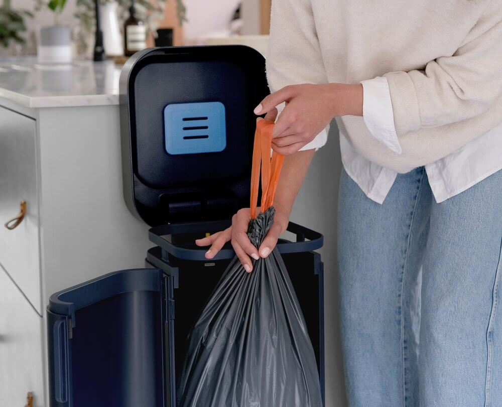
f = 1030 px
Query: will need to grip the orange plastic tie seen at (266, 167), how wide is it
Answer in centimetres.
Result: Around 4.2cm
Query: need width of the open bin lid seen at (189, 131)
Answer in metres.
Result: Around 0.287m
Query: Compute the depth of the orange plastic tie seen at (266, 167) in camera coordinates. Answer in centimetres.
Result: Around 145.3cm
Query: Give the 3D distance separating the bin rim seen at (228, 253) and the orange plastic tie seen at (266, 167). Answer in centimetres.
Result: Around 14.8cm
